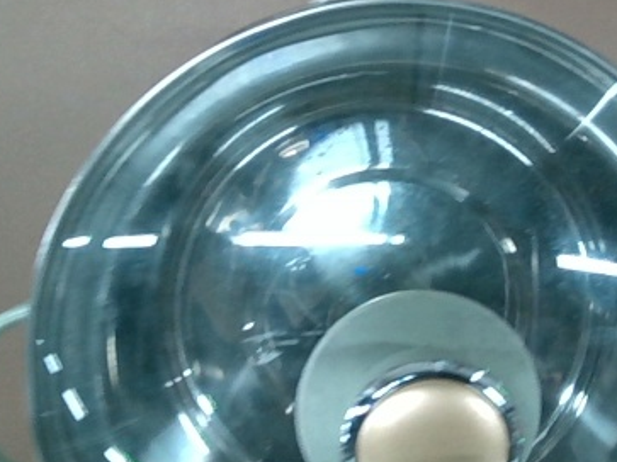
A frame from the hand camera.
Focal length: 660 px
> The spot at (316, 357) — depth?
Around 17.5 centimetres.
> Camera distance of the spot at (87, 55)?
It's 34.6 centimetres away.
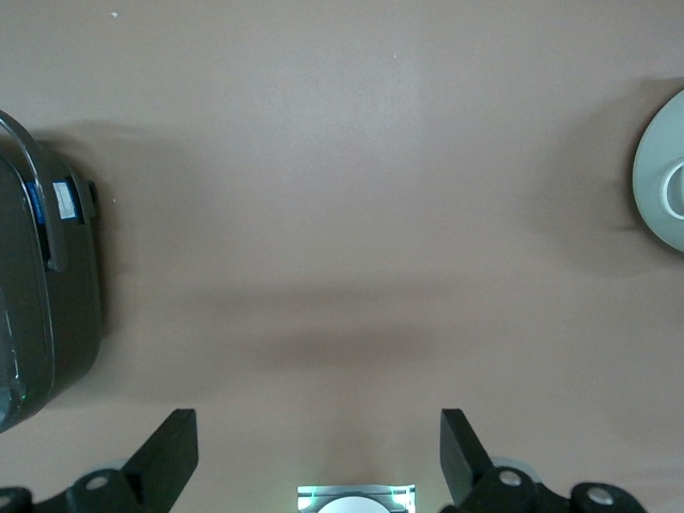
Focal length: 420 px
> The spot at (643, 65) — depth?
Around 56.0 centimetres.
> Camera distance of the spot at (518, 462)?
It's 67.6 centimetres away.
